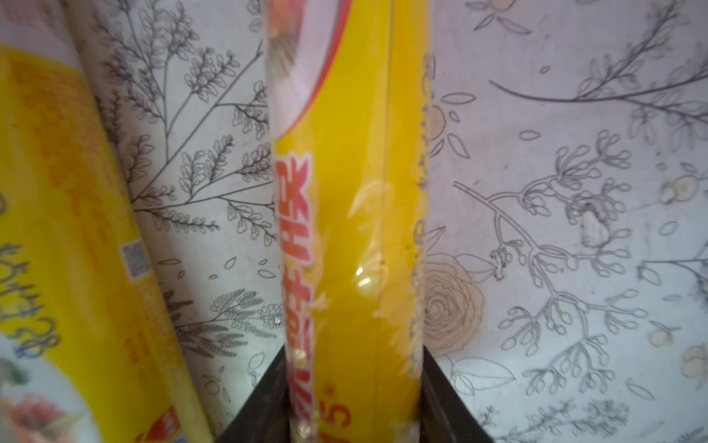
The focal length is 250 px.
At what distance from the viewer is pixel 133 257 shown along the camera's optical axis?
8.3 cm

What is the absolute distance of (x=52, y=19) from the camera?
72mm

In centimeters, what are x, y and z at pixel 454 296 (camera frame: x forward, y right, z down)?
(10.0, 3.9, 2.7)

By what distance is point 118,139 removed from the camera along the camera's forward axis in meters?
0.088

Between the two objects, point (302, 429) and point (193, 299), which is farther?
point (193, 299)

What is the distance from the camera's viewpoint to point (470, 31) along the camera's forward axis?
3.24 inches

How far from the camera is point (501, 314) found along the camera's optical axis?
101 millimetres

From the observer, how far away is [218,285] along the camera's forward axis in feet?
0.322

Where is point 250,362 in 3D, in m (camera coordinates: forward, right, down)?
(0.105, -0.044, 0.055)

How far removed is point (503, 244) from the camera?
0.096 metres

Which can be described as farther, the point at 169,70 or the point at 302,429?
the point at 169,70

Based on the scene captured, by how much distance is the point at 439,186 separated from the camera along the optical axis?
3.61 inches

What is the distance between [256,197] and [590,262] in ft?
0.421

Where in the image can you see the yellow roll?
(360, 276)

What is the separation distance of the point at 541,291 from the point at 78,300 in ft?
0.500

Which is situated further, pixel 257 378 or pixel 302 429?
pixel 257 378

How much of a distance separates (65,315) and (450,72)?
13.2cm

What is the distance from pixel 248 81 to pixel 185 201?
0.154 feet
